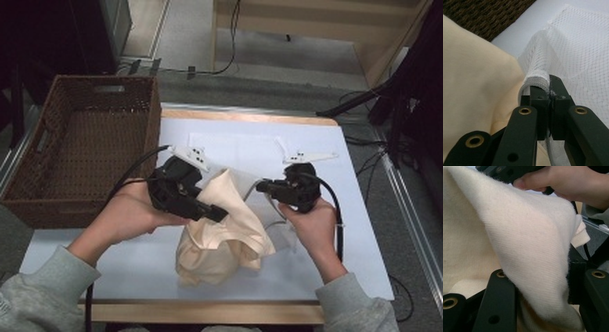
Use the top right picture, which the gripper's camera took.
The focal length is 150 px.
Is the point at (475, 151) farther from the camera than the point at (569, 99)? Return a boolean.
False
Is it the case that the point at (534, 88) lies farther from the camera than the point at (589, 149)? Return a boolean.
True
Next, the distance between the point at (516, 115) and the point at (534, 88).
Approx. 0.027 m
